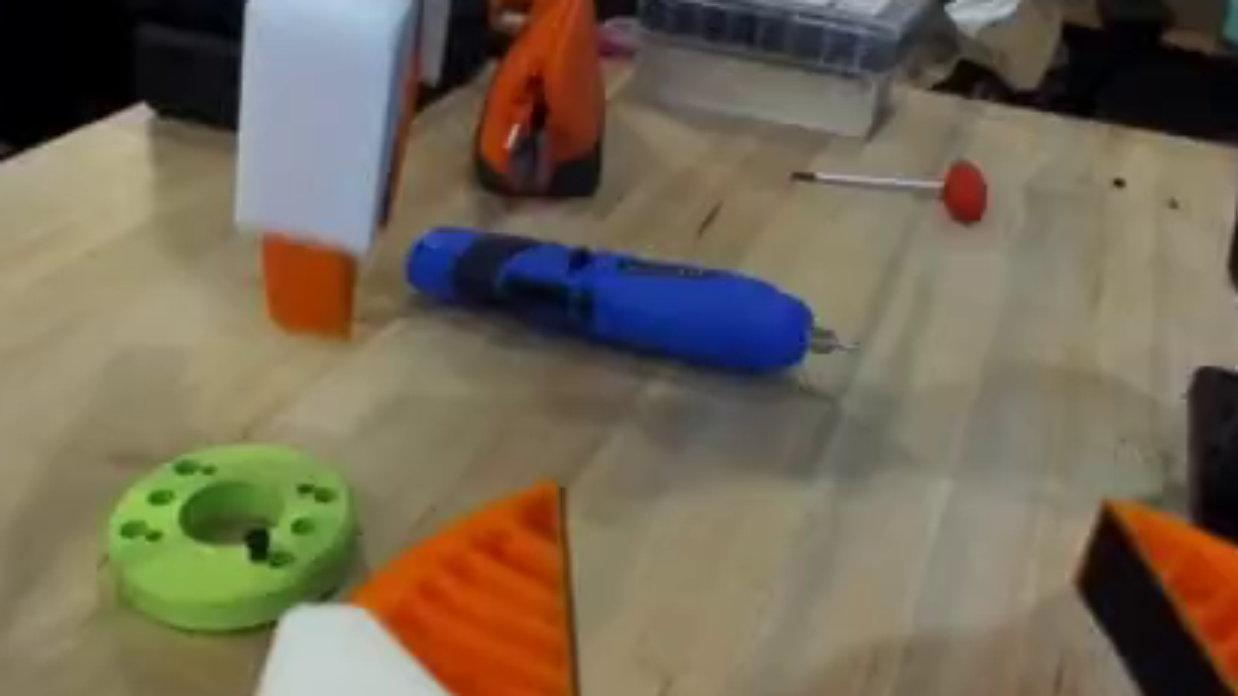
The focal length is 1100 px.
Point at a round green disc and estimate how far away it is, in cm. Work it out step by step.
Location: (267, 537)
Edges: (109, 555), (354, 520)
Size in pixels = √((354 - 109)² + (555 - 520)²) = 247 px
Actual size ≈ 8.5 cm
Distance = focal length · actual size / size in pixels = 1100 · 8.5 / 247 = 37.9 cm
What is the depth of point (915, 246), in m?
0.671
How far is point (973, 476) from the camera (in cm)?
48.6
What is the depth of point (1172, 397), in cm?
55.0
